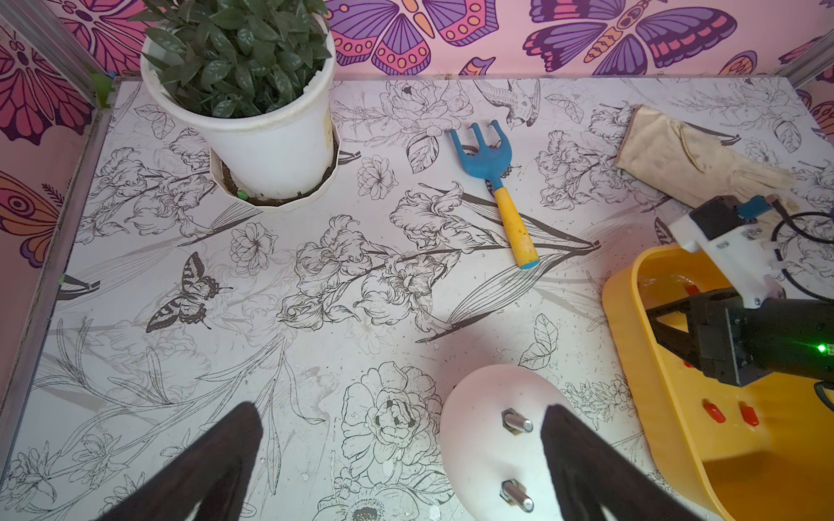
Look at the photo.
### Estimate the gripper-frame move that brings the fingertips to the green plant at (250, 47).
Left by 123 millimetres, up by 122 millimetres, forward by 220 millimetres

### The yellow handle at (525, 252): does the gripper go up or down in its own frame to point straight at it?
Down

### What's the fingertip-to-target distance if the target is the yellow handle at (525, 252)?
Approximately 300 millimetres

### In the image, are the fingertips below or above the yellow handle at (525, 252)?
Below

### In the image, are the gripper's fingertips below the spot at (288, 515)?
No

